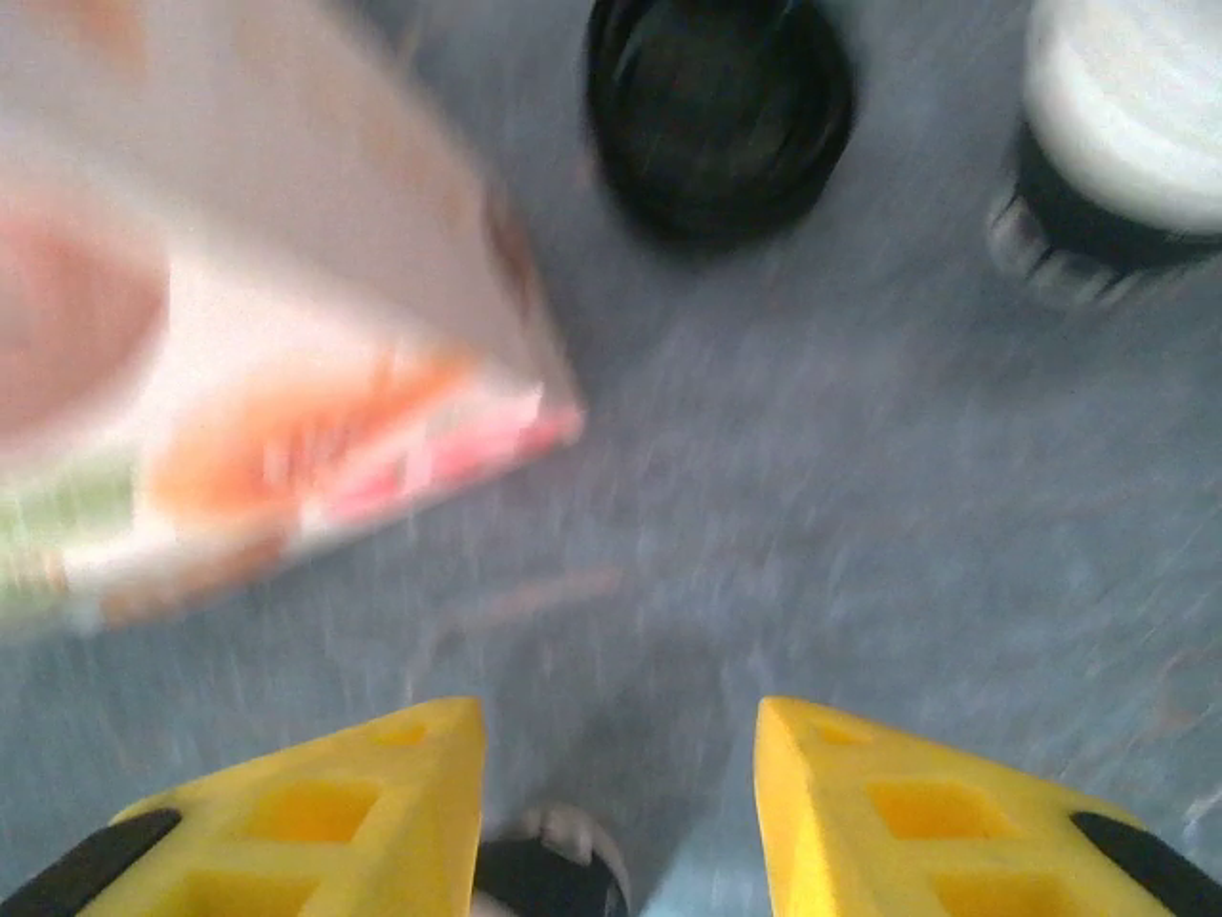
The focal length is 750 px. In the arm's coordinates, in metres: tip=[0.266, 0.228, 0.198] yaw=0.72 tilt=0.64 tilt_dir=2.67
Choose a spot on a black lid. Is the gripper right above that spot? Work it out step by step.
Black lid: at (718, 100)
Where the gripper would land: (758, 617)
Gap right in the image ≈ -0.005 m
Gap up in the image ≈ 0.180 m
Image right, in the arm's axes = (cos(yaw), sin(yaw)) = (cos(0.72), sin(0.72)) = (0.752, 0.659)
Image up, in the arm's axes = (-sin(yaw), cos(yaw)) = (-0.659, 0.752)
Move = gap right × image right + gap up × image up = -0.005 × (0.752, 0.659) + 0.180 × (-0.659, 0.752) = (-0.122, 0.132) m
Goal = tip + move = (0.266, 0.228) + (-0.122, 0.132) = (0.144, 0.360) m
Distance to move = √((-0.122)² + 0.132²) = 0.180 m
Lined up (within 0.02 m)? 0.180 ≥ 0.02, so no
